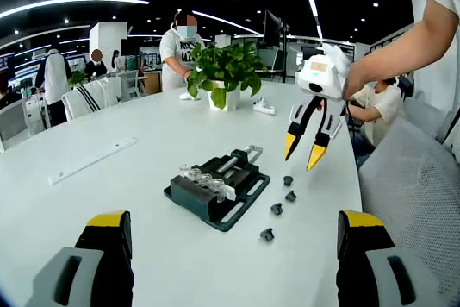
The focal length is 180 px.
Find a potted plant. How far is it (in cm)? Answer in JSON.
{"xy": [224, 69], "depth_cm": 69.3}
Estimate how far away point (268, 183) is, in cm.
32.9
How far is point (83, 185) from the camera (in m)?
0.282
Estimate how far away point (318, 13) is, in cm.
360.1
